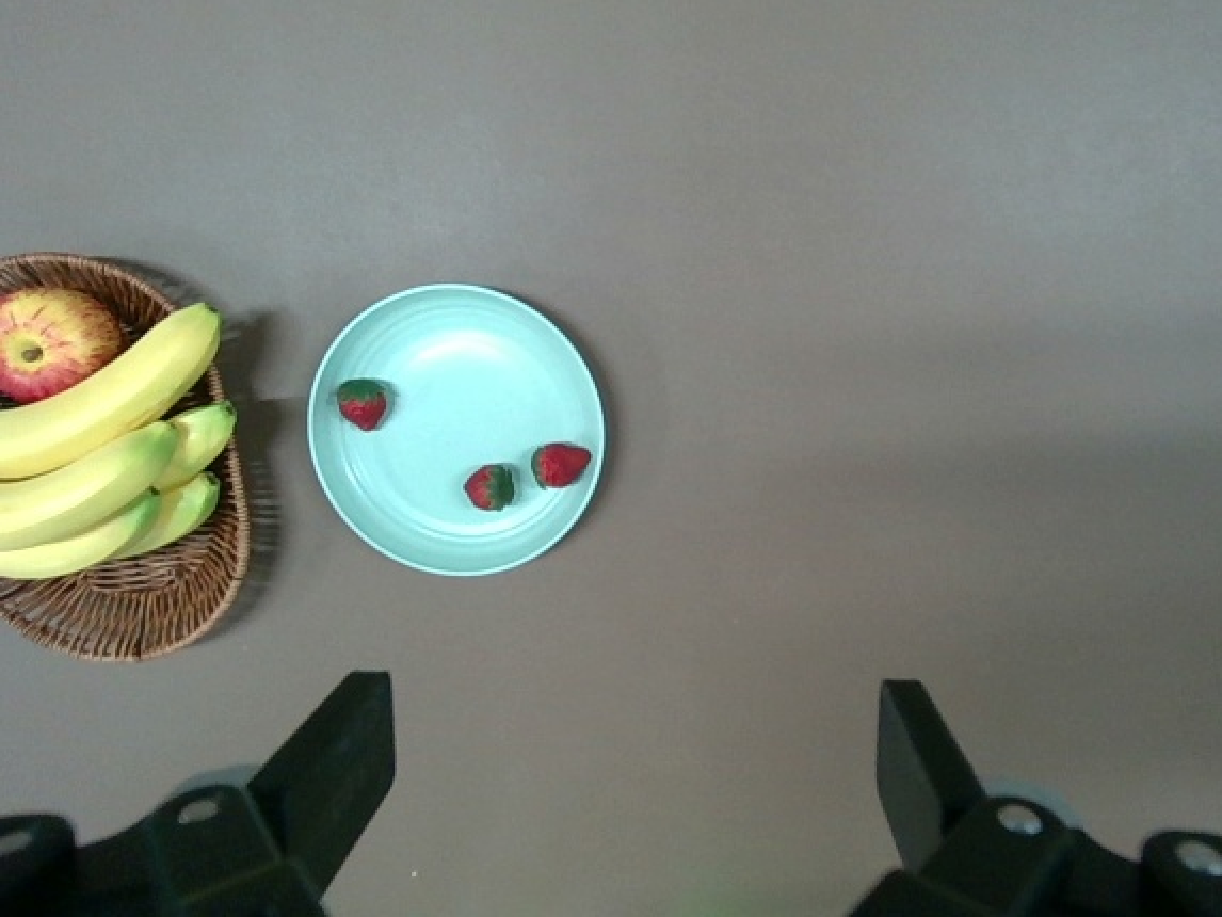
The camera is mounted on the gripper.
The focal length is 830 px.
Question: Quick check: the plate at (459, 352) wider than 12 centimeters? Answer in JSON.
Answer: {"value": true}

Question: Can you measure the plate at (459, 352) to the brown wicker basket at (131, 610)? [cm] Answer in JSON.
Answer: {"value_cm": 30}

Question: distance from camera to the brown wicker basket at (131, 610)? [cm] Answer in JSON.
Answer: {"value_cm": 58}

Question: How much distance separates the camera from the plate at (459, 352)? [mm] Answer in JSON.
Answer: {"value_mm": 564}

